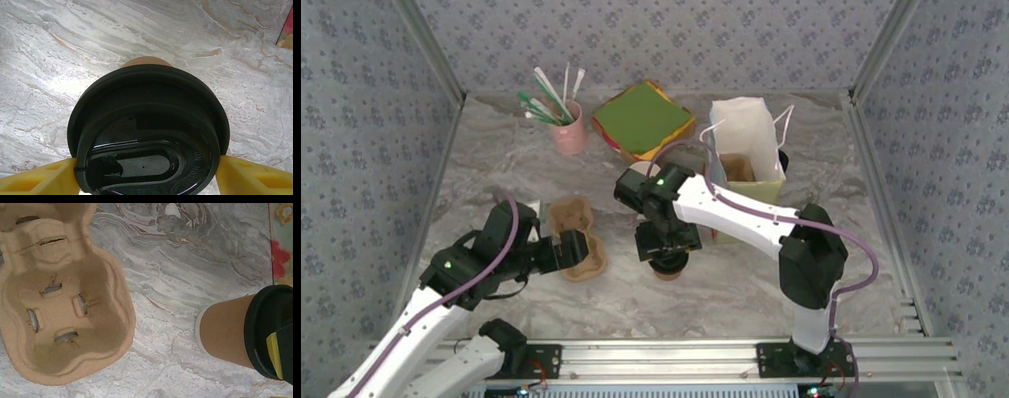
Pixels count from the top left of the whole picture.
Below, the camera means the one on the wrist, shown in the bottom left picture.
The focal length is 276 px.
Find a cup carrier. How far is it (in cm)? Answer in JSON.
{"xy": [43, 261], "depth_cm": 20.5}
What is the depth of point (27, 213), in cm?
24.2
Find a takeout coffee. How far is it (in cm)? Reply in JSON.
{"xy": [232, 332], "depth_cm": 25.4}
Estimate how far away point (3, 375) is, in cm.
23.5
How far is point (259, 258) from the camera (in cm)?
37.8
